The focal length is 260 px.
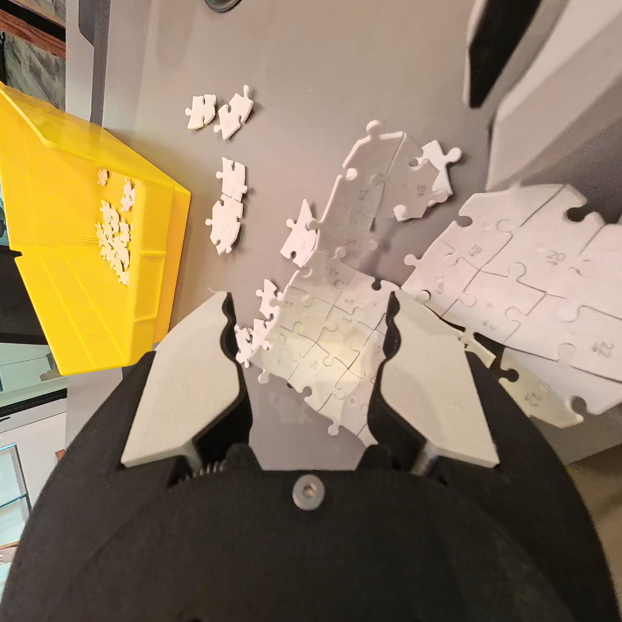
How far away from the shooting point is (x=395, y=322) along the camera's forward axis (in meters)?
0.10

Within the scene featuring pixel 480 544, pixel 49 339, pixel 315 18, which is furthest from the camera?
pixel 49 339

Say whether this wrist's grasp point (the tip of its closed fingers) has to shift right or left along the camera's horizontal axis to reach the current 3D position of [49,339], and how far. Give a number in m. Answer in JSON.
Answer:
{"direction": "left", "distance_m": 0.287}

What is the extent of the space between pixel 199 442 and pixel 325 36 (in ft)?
0.69

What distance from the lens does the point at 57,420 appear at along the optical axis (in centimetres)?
382.0

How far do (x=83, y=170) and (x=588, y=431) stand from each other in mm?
580

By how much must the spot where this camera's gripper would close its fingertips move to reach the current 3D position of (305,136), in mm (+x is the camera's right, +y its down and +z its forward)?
(-3, -101, 24)

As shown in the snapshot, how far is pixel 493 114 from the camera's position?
0.11m

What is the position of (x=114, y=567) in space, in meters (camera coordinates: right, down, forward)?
(-0.030, 0.040, 0.040)

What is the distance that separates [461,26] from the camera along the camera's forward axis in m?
0.11

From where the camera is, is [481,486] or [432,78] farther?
[432,78]

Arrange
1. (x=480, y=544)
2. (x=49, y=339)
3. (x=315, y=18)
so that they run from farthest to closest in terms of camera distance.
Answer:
(x=49, y=339) → (x=315, y=18) → (x=480, y=544)

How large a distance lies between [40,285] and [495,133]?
0.49 meters

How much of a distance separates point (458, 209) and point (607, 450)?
0.12 metres

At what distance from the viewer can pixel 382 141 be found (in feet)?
0.32

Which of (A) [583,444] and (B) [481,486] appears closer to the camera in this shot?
(B) [481,486]

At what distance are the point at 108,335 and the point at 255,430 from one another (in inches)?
8.50

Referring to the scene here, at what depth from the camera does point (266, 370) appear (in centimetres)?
14.2

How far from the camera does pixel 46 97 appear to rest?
9.759 feet

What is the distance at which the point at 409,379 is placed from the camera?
0.08 m

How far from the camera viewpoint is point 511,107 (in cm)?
6.3

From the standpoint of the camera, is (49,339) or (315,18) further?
(49,339)

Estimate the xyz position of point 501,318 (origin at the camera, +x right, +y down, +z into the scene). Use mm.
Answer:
(79, 3, 108)

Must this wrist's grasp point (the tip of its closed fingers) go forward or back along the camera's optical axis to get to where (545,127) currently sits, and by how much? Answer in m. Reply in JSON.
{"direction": "back", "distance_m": 0.082}

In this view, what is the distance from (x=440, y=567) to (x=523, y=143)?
0.307ft

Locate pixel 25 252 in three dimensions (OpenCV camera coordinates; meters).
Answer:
(-0.418, -0.085, 0.383)

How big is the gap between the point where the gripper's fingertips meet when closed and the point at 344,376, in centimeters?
5.1
